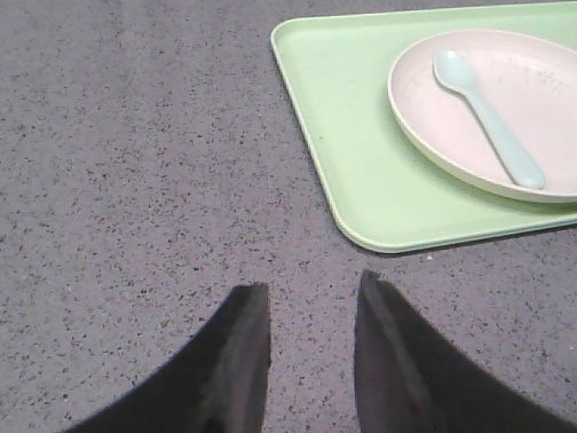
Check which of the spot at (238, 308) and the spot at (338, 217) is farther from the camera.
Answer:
Looks like the spot at (338, 217).
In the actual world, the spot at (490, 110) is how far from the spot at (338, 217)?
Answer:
They're about 170 millimeters apart.
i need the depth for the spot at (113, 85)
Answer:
I'd estimate 450 millimeters.
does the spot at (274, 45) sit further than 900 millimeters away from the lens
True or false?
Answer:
False
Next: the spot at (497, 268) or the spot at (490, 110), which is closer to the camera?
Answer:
The spot at (497, 268), it seems.
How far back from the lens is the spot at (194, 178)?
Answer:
It's about 388 millimeters away.
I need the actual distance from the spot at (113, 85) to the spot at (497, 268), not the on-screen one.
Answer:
About 319 millimeters, straight-line.
